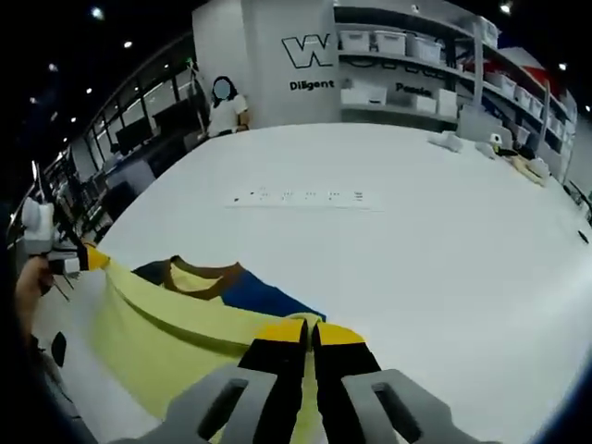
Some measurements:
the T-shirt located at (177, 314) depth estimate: 140 millimeters
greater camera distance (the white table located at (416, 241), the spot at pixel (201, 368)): the white table located at (416, 241)
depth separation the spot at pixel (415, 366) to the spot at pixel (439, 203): 167 millimeters
